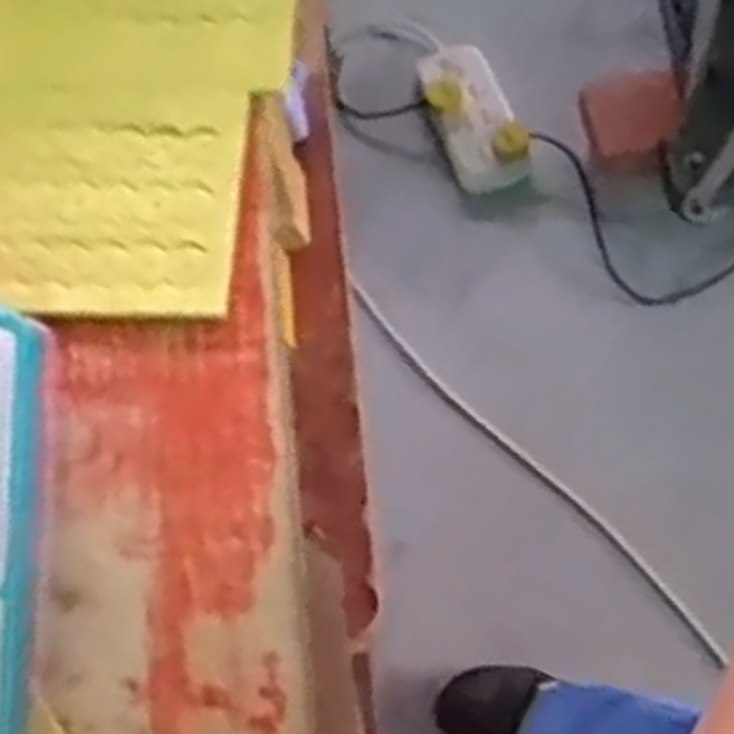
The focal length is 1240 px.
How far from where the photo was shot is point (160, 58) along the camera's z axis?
61.5 centimetres

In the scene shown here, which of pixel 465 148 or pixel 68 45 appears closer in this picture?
pixel 68 45

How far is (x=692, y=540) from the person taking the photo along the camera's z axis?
1369 mm

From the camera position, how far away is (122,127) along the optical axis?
1.983ft

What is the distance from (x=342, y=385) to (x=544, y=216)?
0.527 m

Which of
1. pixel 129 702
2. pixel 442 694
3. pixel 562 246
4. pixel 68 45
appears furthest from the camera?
pixel 562 246

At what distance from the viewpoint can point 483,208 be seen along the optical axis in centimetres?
153.6

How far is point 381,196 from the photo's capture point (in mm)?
1532

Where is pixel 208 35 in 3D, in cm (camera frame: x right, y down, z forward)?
(-7.9, -16.5, 61.6)

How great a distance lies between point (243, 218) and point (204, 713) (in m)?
0.221

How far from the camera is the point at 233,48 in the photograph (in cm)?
61.2

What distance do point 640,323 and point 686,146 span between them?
0.217 meters

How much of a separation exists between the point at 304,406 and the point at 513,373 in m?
0.449

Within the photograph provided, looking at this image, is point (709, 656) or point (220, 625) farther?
point (709, 656)

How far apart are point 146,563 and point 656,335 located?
3.284 feet

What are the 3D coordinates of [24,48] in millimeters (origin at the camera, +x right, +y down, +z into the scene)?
(-170, -158, 620)

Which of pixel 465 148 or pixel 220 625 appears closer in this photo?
pixel 220 625

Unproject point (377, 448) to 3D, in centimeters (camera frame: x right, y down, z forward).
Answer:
(1.3, 9.5, 145.4)

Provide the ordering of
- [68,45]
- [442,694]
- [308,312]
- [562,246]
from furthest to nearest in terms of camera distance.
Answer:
[562,246], [442,694], [308,312], [68,45]

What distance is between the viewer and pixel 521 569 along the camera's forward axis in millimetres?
1386

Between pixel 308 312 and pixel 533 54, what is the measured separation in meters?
0.659

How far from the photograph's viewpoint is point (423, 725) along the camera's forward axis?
1322 millimetres

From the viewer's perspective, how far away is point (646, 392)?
55.60 inches
